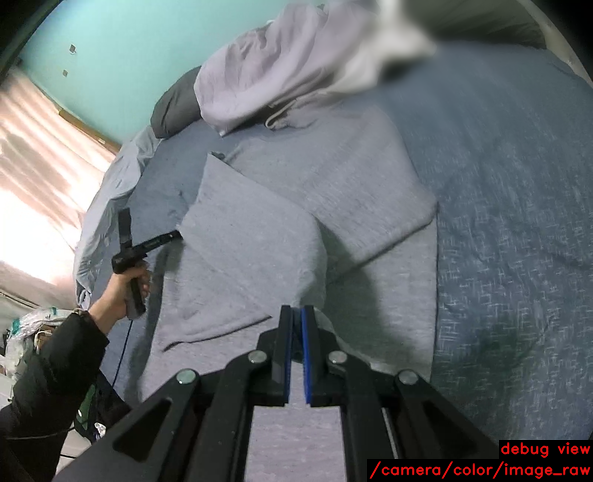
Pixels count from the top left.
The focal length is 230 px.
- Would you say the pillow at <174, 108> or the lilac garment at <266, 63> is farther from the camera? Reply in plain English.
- Depth comparison of the pillow at <174, 108> and the lilac garment at <266, 63>: the farther is the pillow.
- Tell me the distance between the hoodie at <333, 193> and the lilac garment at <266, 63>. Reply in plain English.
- Taking depth into account, the hoodie at <333, 193> and the lilac garment at <266, 63> are 0.516 metres apart.
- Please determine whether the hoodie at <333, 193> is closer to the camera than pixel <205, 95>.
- Yep
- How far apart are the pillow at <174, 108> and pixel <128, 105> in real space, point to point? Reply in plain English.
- Going straight from the pillow at <174, 108> to pixel <128, 105> covers 0.765 metres.
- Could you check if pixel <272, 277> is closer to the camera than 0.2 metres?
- Nope
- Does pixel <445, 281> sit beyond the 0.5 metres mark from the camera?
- Nope
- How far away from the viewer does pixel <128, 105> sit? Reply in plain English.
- The camera is separated from pixel <128, 105> by 1.048 metres.
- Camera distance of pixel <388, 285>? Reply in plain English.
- From the viewpoint of this photo, pixel <388, 285> is 0.232 metres away.
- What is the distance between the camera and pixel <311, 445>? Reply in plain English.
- The image puts pixel <311, 445> at a depth of 0.184 metres.
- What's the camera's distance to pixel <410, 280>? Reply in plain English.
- The estimated depth of pixel <410, 280> from the camera is 0.220 metres.
